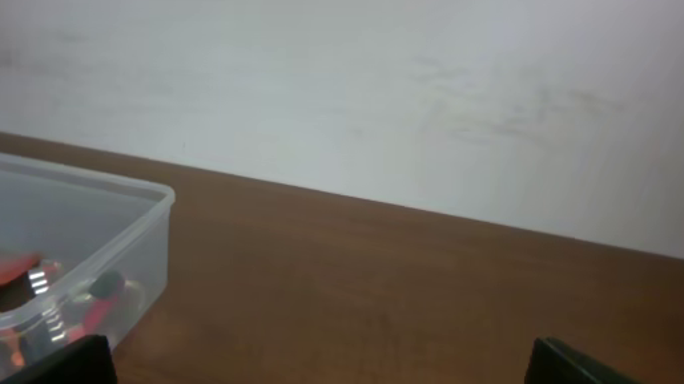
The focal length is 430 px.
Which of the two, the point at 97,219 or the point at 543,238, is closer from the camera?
the point at 97,219

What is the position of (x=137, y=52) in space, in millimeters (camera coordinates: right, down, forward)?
(-304, -207, 624)

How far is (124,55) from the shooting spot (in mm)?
629

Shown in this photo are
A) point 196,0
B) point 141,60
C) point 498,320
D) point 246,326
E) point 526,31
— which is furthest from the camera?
point 141,60

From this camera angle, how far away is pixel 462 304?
44.3 centimetres

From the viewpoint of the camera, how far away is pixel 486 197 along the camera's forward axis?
62.1cm

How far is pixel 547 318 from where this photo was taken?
442mm

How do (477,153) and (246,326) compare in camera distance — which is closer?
(246,326)

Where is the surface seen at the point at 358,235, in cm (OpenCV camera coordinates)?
(2.0, 5.6, 54.7)

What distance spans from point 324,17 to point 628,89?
1.261 feet

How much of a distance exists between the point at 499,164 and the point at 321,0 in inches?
12.64

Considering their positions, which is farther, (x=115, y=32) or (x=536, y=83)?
(x=115, y=32)

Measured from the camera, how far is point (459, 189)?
0.62m

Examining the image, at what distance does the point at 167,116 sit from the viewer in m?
0.66

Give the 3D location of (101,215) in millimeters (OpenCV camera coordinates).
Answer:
(-223, 22, 386)

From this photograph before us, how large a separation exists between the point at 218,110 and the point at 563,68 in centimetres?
46.4

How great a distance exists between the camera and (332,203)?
0.62 meters

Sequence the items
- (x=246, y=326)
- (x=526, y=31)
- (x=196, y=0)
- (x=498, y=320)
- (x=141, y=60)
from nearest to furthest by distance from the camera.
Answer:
(x=246, y=326)
(x=498, y=320)
(x=526, y=31)
(x=196, y=0)
(x=141, y=60)

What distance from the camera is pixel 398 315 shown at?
1.355 ft

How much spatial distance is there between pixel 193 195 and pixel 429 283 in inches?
13.22

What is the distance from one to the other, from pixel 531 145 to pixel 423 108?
14.9 cm

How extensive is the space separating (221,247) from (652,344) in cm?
44.4

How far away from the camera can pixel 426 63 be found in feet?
1.85
